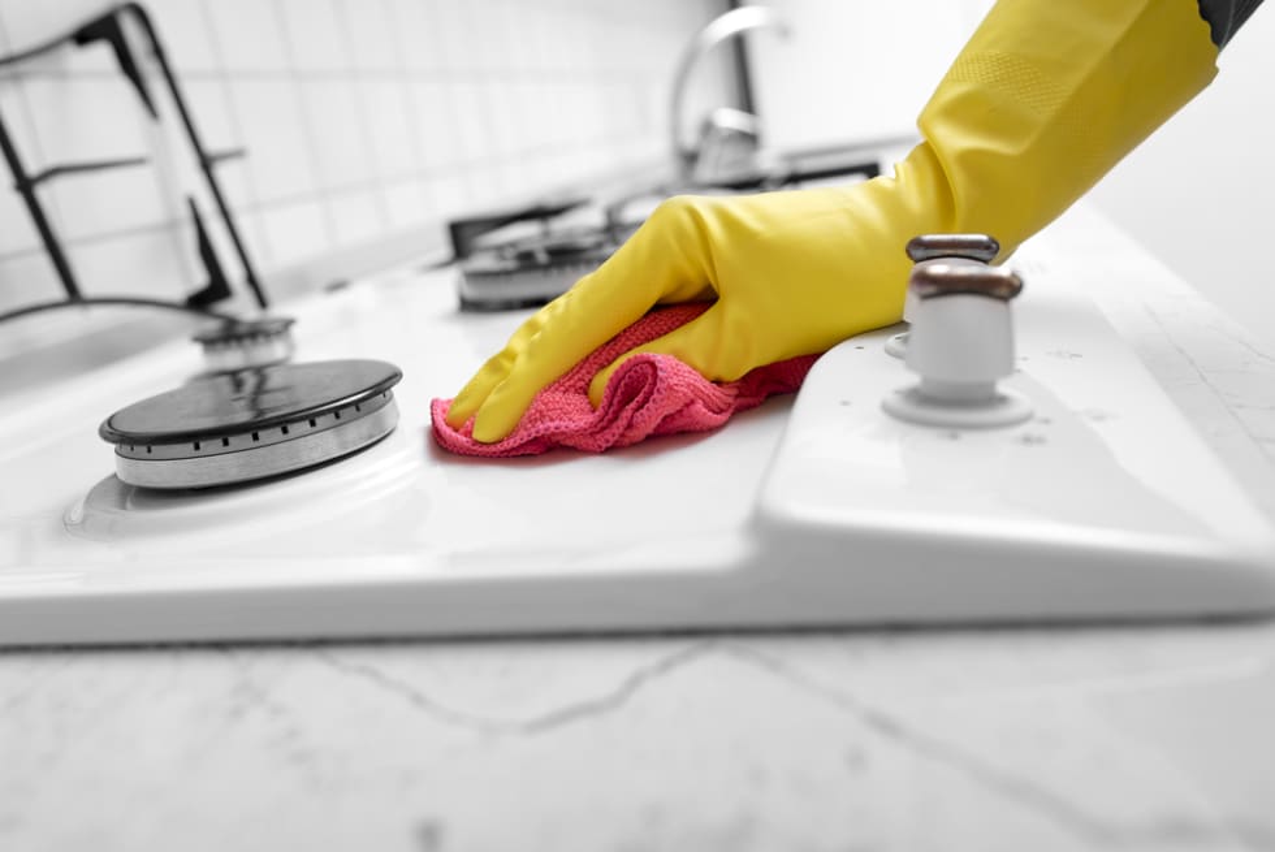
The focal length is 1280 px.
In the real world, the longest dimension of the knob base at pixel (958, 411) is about 4.1 centimeters.
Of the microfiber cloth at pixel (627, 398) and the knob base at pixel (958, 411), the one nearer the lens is the knob base.
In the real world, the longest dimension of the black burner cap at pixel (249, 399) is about 10.7 centimeters.
